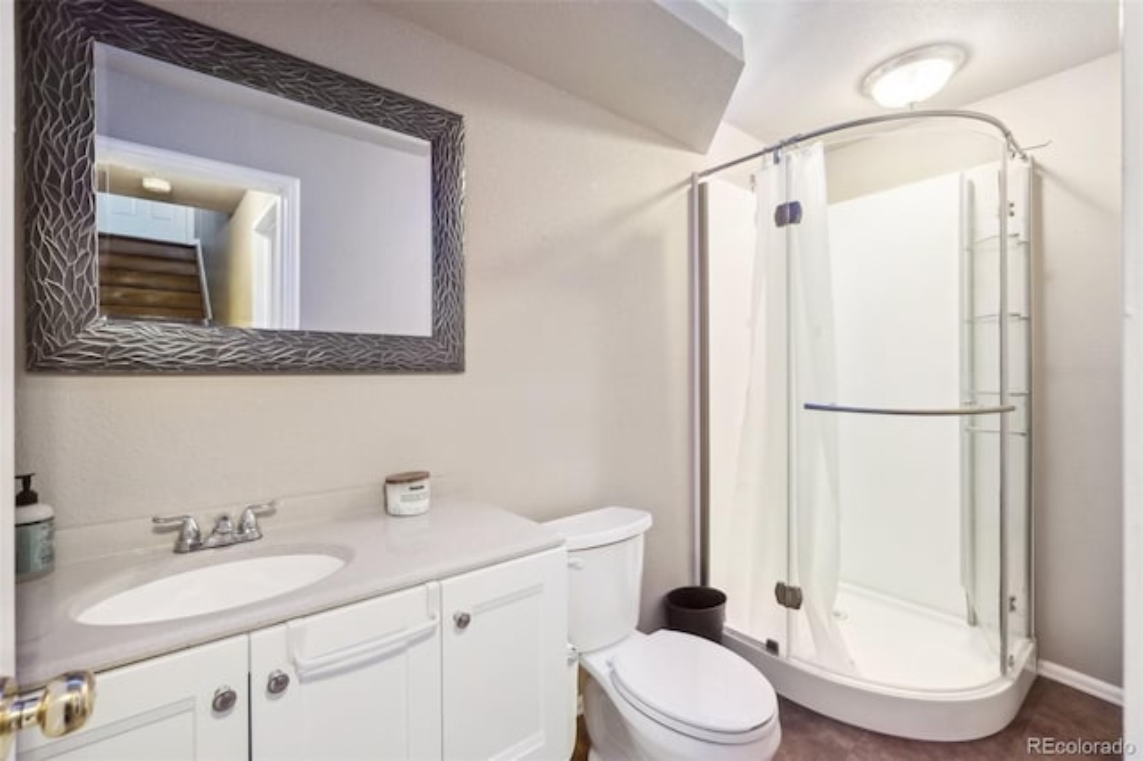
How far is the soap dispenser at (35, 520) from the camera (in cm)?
92.0
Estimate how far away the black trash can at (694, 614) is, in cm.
202.7
